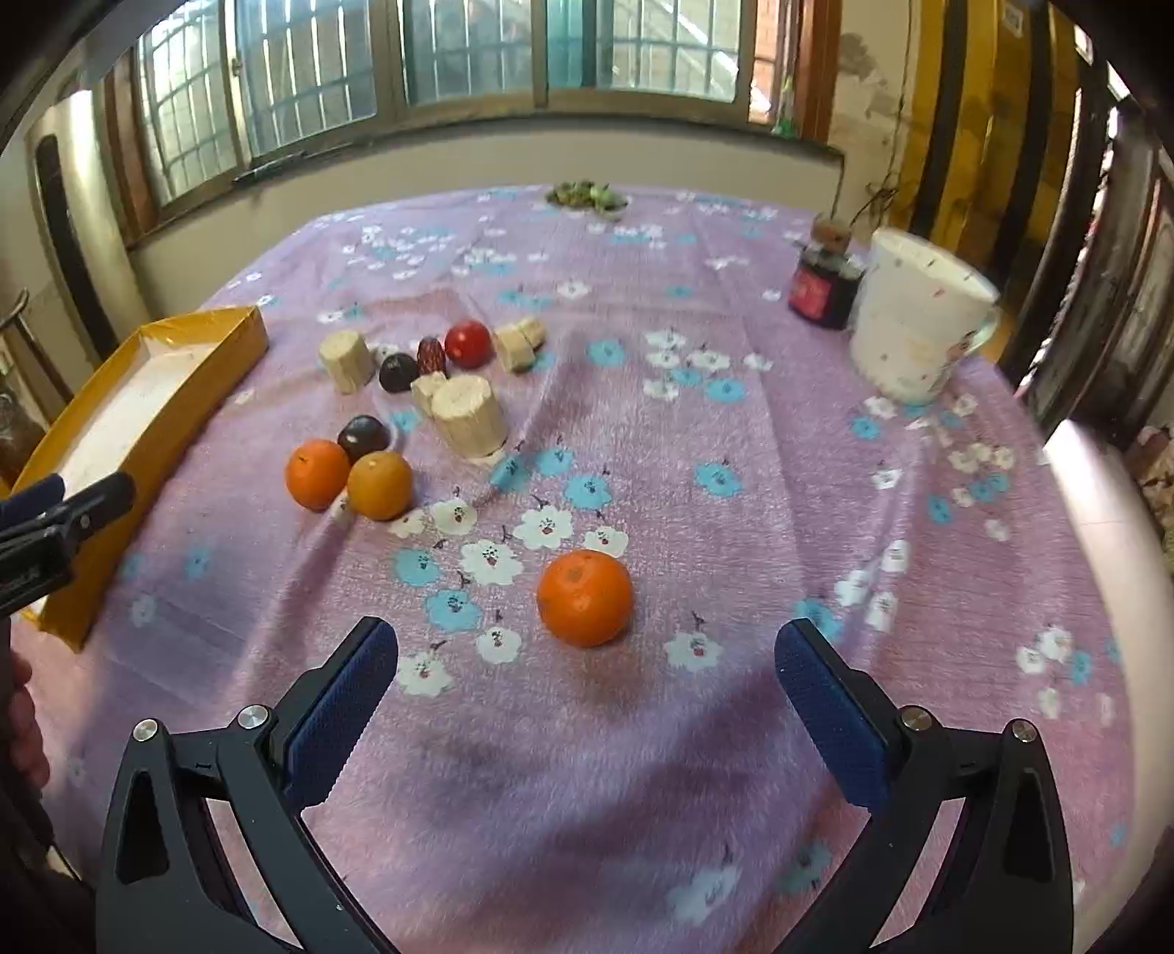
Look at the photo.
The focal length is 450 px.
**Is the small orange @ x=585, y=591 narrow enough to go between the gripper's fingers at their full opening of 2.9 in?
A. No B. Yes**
B

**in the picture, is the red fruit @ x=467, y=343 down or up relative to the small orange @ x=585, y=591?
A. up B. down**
A

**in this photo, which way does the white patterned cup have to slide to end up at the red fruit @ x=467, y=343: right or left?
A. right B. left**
B

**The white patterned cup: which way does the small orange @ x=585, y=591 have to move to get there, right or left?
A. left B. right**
B

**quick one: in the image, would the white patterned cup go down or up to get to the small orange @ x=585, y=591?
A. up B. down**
B

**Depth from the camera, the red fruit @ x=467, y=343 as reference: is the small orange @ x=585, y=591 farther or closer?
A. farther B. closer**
B

